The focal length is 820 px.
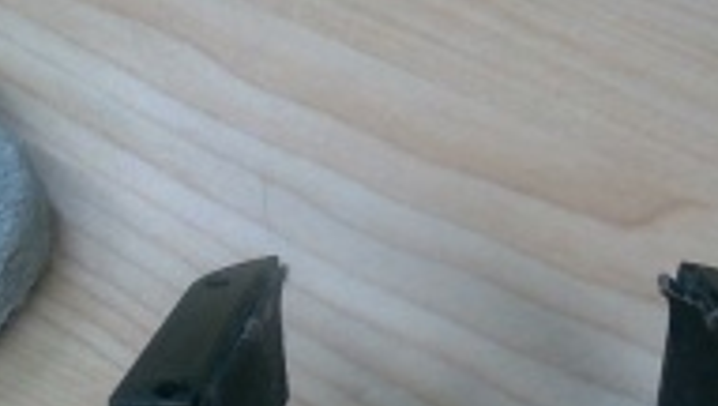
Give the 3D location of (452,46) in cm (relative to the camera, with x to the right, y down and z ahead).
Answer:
(2.1, -3.5, 18.8)

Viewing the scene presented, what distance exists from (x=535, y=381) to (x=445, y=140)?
0.055 meters

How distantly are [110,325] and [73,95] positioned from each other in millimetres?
55

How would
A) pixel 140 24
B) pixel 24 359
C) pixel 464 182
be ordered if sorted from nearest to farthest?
pixel 24 359, pixel 464 182, pixel 140 24

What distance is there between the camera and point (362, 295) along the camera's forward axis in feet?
0.511

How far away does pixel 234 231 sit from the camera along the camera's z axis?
16.3 centimetres

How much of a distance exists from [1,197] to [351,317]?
6.4 cm

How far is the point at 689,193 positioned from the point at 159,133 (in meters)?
0.111

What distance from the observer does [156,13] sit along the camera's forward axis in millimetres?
192

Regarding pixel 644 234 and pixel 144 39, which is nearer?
pixel 644 234

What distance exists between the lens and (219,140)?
0.174 metres

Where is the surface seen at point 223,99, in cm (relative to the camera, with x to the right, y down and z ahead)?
(-2.9, -2.2, 17.9)

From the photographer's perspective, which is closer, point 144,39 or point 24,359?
point 24,359

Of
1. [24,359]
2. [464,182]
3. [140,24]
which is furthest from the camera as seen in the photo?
[140,24]

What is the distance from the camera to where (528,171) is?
171 millimetres

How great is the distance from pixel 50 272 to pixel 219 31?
2.61 inches

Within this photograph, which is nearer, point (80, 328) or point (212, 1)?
point (80, 328)

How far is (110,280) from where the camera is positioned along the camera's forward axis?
6.17 inches

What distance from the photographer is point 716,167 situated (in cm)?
17.2

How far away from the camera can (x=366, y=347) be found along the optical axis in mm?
150

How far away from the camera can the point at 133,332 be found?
0.151 m

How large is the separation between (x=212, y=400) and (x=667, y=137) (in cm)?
13.4

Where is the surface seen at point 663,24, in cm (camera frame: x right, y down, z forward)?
(7.1, -4.1, 19.2)
